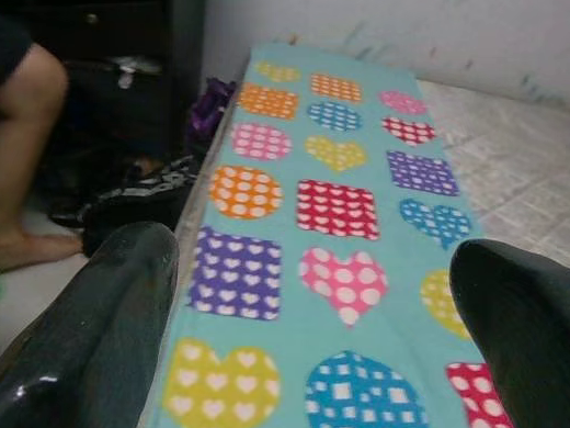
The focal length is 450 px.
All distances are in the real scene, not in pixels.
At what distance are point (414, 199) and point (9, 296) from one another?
83.8 cm

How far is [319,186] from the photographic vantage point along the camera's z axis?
75.2 cm

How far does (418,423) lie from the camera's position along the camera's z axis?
0.439 m

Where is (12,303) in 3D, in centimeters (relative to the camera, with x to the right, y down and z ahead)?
(-56.1, 18.4, 91.7)

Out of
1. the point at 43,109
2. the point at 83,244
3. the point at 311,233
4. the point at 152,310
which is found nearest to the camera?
the point at 152,310

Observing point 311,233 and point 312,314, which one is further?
point 311,233

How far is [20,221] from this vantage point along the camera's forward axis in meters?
0.916

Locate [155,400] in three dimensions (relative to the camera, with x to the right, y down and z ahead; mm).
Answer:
(-120, 172, 408)

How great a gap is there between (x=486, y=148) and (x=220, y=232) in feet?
2.279

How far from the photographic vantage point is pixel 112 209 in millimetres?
1023

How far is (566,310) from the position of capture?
66 millimetres

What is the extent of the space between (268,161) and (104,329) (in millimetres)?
724

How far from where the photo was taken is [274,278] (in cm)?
56.7

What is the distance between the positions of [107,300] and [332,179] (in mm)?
719

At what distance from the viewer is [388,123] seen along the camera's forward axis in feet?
3.287

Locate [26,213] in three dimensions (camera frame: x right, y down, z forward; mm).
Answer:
(-643, -1, 1114)

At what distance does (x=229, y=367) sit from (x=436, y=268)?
343mm

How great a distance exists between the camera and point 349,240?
65.2 cm

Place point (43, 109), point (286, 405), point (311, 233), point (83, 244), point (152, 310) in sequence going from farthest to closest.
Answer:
1. point (83, 244)
2. point (43, 109)
3. point (311, 233)
4. point (286, 405)
5. point (152, 310)

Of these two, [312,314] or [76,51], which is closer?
[312,314]

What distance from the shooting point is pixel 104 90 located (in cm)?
100.9

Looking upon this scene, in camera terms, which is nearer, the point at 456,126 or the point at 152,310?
the point at 152,310
